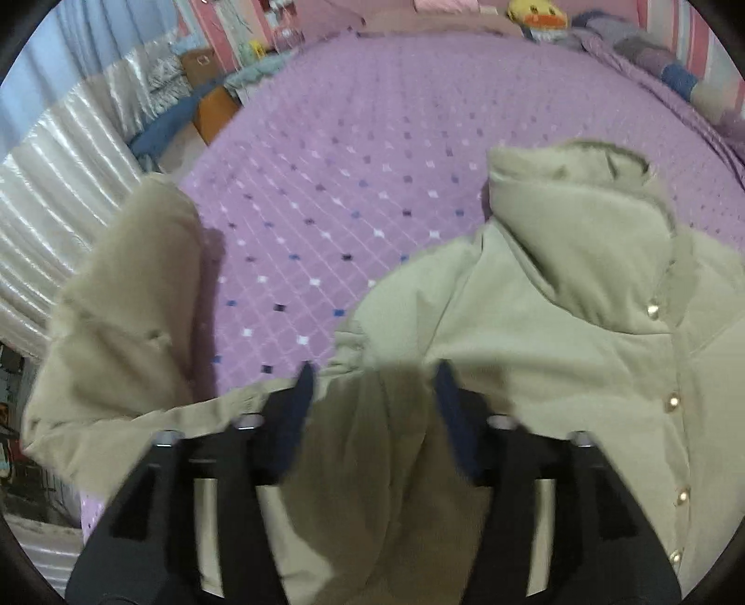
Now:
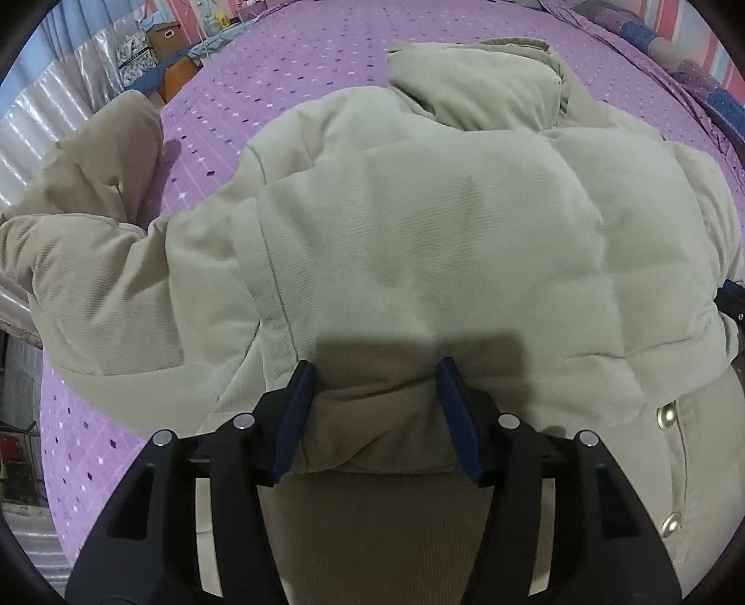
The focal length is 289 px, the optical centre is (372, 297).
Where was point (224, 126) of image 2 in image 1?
[283, 223]
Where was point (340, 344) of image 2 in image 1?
out of view
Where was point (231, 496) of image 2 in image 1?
on the gripper
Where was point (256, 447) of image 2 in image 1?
on the gripper
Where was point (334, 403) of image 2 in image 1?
out of view
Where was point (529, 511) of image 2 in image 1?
on the gripper
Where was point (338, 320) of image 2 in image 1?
out of view
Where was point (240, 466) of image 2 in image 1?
on the gripper
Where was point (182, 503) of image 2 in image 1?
on the gripper
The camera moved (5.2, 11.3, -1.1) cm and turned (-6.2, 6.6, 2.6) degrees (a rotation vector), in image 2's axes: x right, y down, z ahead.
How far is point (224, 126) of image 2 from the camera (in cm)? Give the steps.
Match in image 1: (283, 223)
Lens distortion: too large to triangulate
Estimated depth ≈ 28.4 cm
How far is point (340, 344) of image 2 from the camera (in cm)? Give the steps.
Match in image 1: out of view, so can't triangulate
Estimated depth ≈ 10.7 cm
